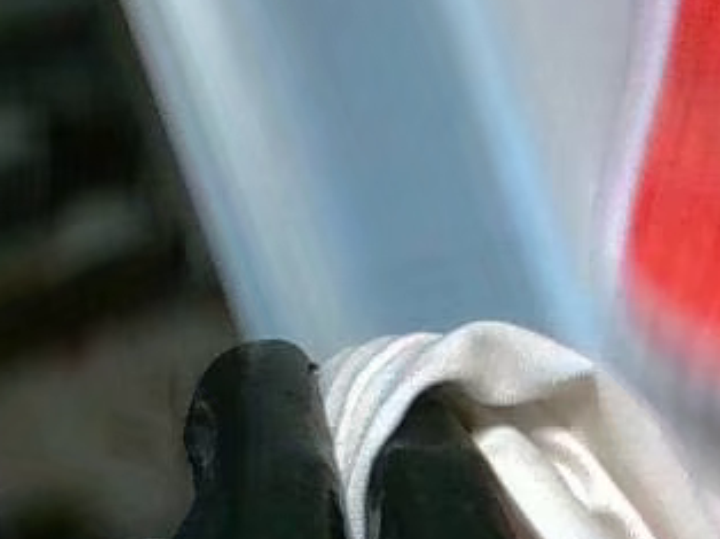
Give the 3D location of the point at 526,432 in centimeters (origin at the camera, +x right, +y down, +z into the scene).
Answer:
(1.7, 1.6, 9.5)

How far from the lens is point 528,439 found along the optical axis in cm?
9.4

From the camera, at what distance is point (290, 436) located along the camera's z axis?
73 millimetres

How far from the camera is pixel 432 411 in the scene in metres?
0.084

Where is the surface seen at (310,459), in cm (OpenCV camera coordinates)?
(-0.4, 1.5, 7.1)

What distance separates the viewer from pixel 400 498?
71 millimetres

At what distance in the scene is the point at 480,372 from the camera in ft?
0.299

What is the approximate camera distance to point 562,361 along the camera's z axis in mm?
96

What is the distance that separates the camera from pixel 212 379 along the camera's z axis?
83mm

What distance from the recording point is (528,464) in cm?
9.2

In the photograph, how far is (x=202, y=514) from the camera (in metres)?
0.067
